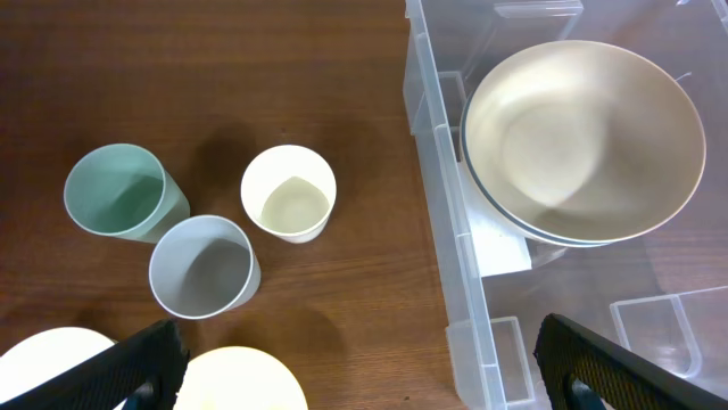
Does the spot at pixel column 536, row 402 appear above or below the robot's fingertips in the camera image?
In the camera image, the spot at pixel column 536, row 402 is below the robot's fingertips.
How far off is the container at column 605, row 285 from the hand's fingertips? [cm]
38.0 centimetres in a straight line.
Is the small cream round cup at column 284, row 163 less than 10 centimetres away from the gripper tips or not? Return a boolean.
false
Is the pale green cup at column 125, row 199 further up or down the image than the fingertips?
In the image, the pale green cup at column 125, row 199 appears further up.
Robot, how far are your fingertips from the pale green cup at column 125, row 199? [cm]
I'd put it at 34.3 centimetres.
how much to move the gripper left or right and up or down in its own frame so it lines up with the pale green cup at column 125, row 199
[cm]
It's 22.9 centimetres to the left and 7.6 centimetres down in the gripper's frame.
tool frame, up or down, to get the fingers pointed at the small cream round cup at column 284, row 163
It's down in the gripper's frame.
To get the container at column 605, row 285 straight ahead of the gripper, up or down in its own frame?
For pointing at the container at column 605, row 285, the required vertical shift in the end effector's frame is down.
